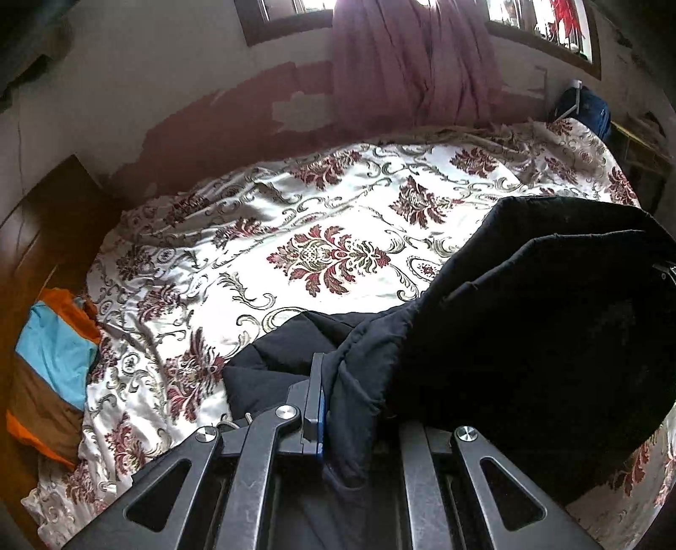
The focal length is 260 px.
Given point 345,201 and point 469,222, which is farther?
point 345,201

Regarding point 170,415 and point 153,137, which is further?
point 153,137

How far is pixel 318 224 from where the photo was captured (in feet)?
1.53

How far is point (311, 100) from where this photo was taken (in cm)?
72.5

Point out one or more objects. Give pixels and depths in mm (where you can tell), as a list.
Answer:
- flowered bedspread (321,237): 438 mm
- dark jacket (528,339)

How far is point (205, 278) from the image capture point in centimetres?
47.5

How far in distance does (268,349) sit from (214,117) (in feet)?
3.01

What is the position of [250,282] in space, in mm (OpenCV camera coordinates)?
(-134, -18, 398)

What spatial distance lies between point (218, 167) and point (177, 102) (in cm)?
34.2

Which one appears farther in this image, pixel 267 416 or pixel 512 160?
pixel 512 160

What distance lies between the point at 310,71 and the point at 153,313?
884 mm

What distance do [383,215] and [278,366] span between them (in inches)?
15.26

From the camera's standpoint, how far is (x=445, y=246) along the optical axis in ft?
1.42

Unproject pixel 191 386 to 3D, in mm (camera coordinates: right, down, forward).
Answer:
(-227, 147, 348)

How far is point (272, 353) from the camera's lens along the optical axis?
0.852ft

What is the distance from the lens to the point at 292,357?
0.25 m

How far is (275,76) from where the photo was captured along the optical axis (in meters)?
0.64

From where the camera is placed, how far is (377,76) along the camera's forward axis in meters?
0.64
